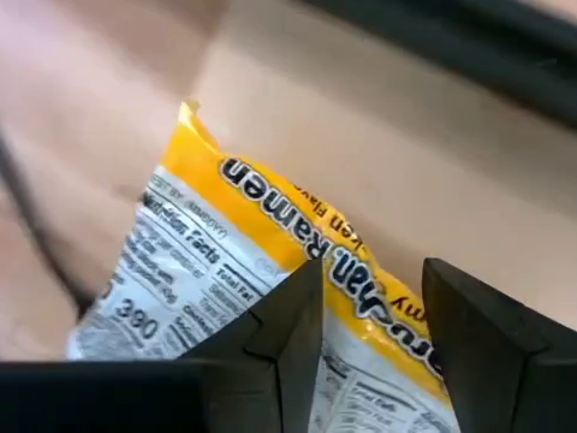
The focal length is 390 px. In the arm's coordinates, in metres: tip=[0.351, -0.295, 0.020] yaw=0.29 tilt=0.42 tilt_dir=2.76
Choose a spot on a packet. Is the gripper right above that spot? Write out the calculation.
Packet: pixel (231, 226)
Going straight down, the gripper lands at: (380, 280)
Offset right in the image ~ -0.045 m
Offset up in the image ~ 0.014 m
Image right, in the arm's axes = (cos(yaw), sin(yaw)) = (cos(0.29), sin(0.29)) = (0.958, 0.286)
Image up, in the arm's axes = (-sin(yaw), cos(yaw)) = (-0.286, 0.958)
Move = offset right * image right + offset up * image up = -0.045 * (0.958, 0.286) + 0.014 * (-0.286, 0.958) = (-0.047, 0.001) m
Goal = tip + move = (0.351, -0.295) + (-0.047, 0.001) = (0.304, -0.294) m
Length of the move = sqrt((-0.047)**2 + 0.001**2) = 0.047 m
Lined up (within 0.02 m)? 0.047 >= 0.02, so no
